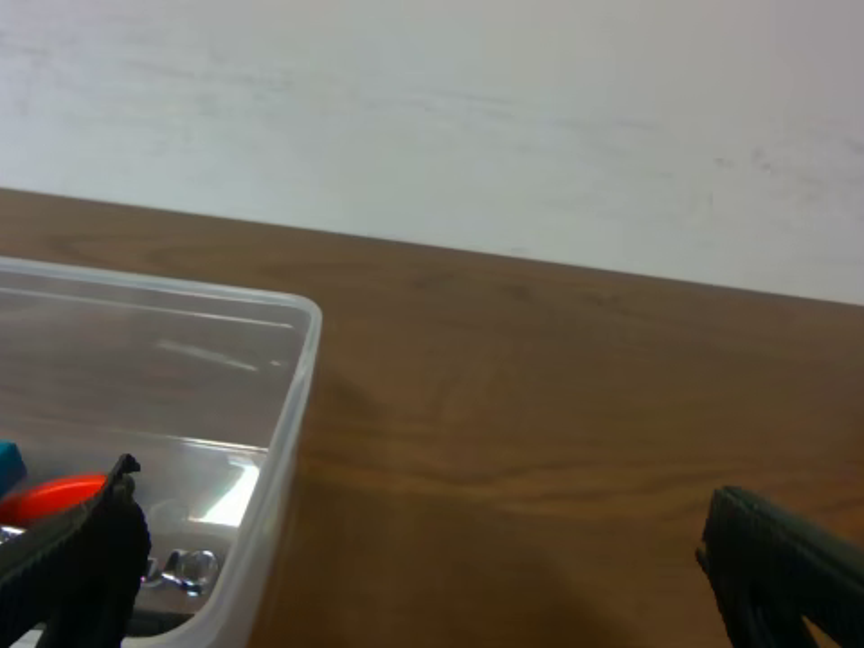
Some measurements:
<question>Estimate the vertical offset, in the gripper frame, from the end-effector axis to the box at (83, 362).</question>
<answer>7.8 centimeters down</answer>
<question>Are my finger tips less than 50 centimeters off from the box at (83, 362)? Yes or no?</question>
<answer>yes</answer>
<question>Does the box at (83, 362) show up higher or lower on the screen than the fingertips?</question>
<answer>higher</answer>
